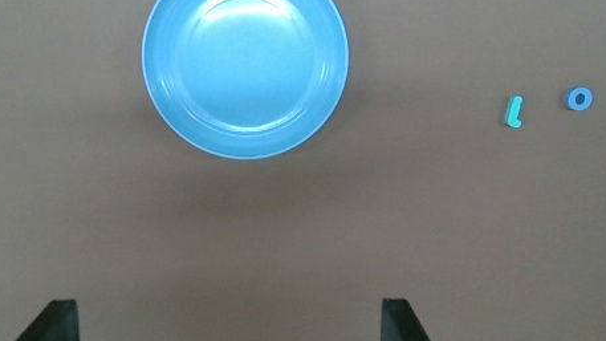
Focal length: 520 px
[request] From the tips of the fingers, how far is it to the blue plate @ [244, 55]?
[reply] The straight-line distance between the gripper tips and the blue plate @ [244, 55] is 0.368m.
